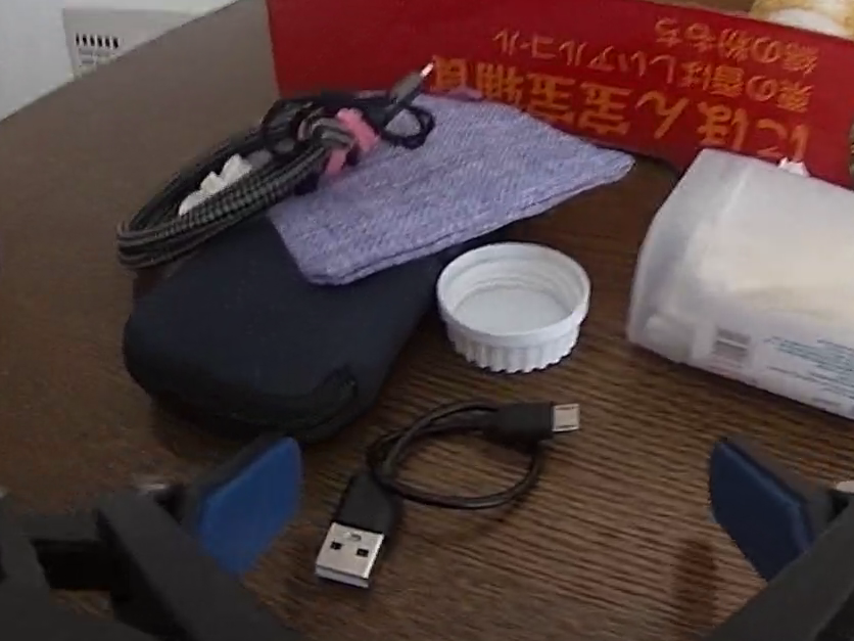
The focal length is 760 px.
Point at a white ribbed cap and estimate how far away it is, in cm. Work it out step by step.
Position in the image: (512, 305)
Edges: (437, 308), (588, 308)
Span in pixels = 588 − 437 = 151 px
True span ≈ 4.0 cm
Depth = focal length × true span ÷ span in pixels = 760 × 4.0 ÷ 151 = 20.1 cm
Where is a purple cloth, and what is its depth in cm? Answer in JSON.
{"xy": [445, 185], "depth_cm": 20.7}
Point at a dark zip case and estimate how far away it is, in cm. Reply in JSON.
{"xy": [263, 344], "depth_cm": 17.6}
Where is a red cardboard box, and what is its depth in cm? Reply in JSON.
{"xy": [650, 97], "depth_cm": 27.9}
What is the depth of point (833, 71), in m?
0.24
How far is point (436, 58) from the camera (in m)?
0.30
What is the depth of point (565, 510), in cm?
16.8
